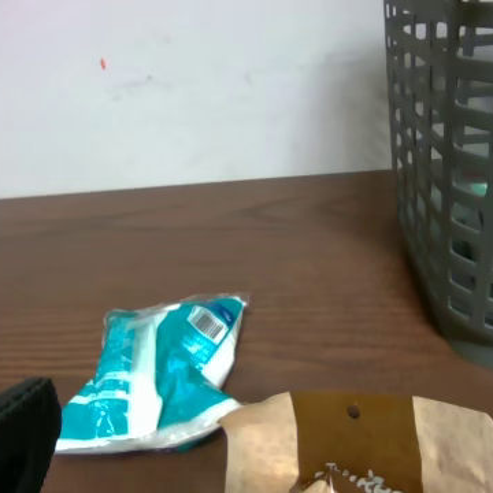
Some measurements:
remaining stroke from the fingertips to the wipes packet at pixel [151, 403]:
122 millimetres
lateral correction for the wipes packet at pixel [151, 403]:
Left by 68 millimetres
